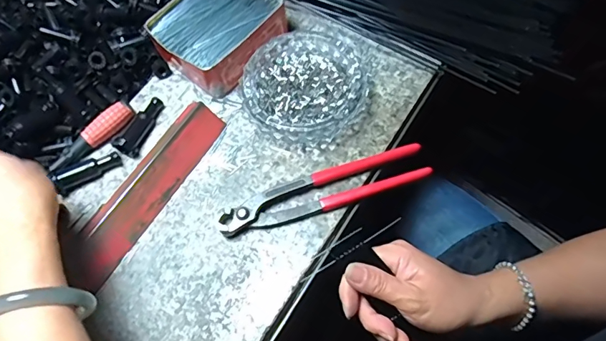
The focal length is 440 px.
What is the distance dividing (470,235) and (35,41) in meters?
0.525

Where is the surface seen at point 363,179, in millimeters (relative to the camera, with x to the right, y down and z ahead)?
(57, 8, 416)

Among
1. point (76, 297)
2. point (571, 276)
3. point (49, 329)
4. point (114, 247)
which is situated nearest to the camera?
point (49, 329)

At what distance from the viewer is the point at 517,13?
0.456m

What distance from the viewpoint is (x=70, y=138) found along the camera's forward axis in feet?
1.490

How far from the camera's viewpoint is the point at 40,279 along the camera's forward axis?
277 mm

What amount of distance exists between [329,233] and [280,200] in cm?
5.4

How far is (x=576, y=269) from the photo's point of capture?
1.157 feet

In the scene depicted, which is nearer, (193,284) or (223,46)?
(193,284)

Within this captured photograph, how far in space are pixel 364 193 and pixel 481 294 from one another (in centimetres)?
12.6

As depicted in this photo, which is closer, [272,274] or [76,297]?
[76,297]

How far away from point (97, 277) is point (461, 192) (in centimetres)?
43.4

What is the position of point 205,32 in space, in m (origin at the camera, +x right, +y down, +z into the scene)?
(-0.102, -0.144, 0.458)

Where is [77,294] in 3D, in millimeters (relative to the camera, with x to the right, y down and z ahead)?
(-149, 82, 289)

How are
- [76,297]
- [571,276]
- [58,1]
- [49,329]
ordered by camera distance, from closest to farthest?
1. [49,329]
2. [76,297]
3. [571,276]
4. [58,1]

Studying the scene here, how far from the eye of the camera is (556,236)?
47.40 inches

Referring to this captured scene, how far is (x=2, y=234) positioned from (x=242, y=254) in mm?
181

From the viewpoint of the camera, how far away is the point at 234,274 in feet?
1.269

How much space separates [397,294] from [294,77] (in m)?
0.242

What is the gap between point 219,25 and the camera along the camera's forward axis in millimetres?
464

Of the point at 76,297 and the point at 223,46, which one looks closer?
the point at 76,297

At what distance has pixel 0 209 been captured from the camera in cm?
30.7

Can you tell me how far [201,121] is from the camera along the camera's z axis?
43.6 cm
